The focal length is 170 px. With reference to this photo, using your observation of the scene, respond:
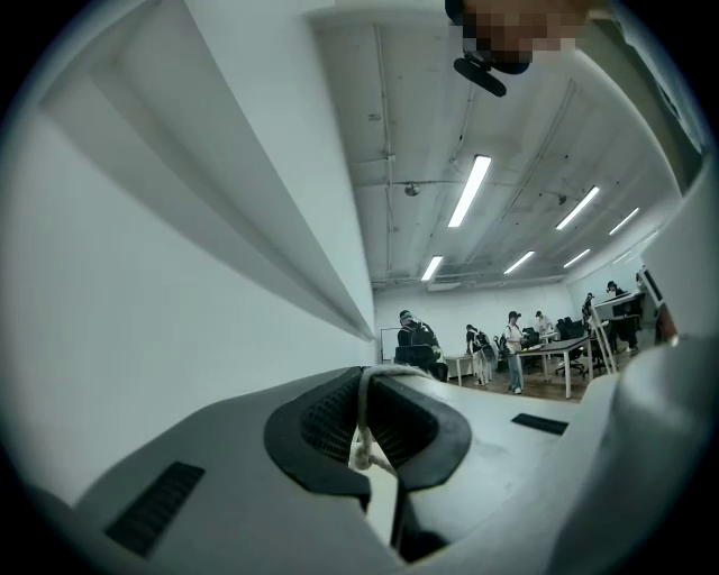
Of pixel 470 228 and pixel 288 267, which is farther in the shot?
pixel 470 228

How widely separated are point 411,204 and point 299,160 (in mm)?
2617

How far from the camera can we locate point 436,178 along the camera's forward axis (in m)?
2.06

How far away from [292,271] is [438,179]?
2.50m

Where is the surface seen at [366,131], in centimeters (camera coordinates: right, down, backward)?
(9.0, -158.2, -136.7)

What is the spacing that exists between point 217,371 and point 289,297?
0.39 m

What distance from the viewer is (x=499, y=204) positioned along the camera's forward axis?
2.52 meters

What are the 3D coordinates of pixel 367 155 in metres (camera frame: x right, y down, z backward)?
(0.112, -1.475, -1.618)

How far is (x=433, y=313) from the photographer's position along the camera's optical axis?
5.05m

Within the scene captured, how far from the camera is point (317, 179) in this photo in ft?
1.81

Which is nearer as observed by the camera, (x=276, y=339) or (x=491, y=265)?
(x=276, y=339)

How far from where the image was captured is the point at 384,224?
288.4cm

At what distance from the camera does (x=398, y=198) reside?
2436 millimetres

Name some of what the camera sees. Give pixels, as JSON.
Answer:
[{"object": "cord", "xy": [363, 418]}]

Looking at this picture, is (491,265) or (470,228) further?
(491,265)

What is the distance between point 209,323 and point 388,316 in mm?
5224

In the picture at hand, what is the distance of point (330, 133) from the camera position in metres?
0.82

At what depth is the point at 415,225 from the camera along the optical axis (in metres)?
3.04
